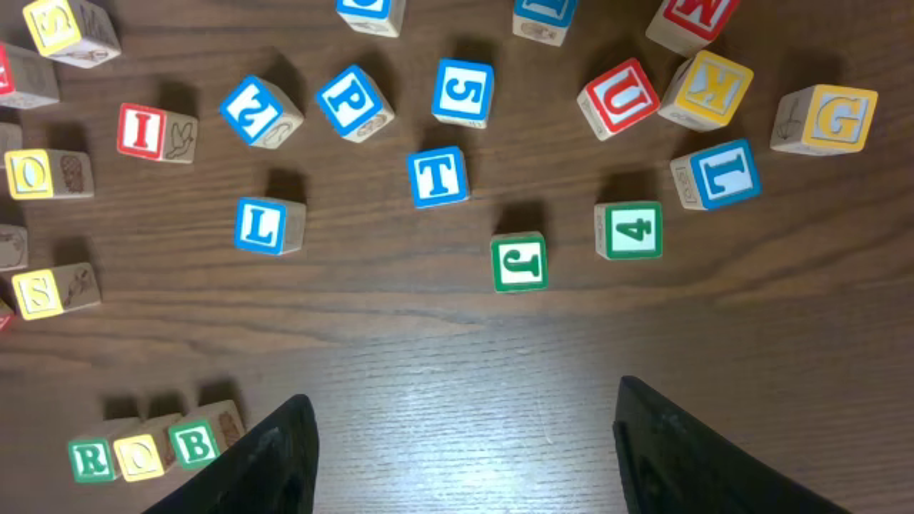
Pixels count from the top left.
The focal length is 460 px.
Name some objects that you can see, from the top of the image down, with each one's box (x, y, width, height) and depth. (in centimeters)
yellow letter block: [23, 0, 98, 69]; 26.9 cm
yellow letter block: [658, 50, 96, 81]; 23.8 cm
blue letter block: [433, 59, 61, 69]; 25.0 cm
red letter block: [578, 59, 82, 81]; 24.3 cm
blue letter block: [317, 66, 77, 77]; 25.7 cm
blue letter block: [220, 76, 84, 74]; 26.4 cm
yellow letter block: [771, 86, 107, 70]; 23.3 cm
red letter block: [117, 104, 82, 59]; 27.3 cm
blue letter block: [671, 140, 90, 70]; 24.1 cm
blue letter block: [407, 147, 63, 61]; 25.7 cm
yellow letter block: [4, 150, 90, 50]; 28.5 cm
blue letter block: [236, 198, 70, 58]; 27.2 cm
green letter block: [594, 201, 69, 59]; 25.0 cm
green letter block: [491, 233, 57, 60]; 25.8 cm
yellow letter block: [13, 263, 87, 58]; 29.5 cm
yellow letter block: [114, 414, 67, 69]; 30.1 cm
green letter block: [169, 421, 51, 49]; 29.7 cm
green letter block: [69, 438, 48, 45]; 30.7 cm

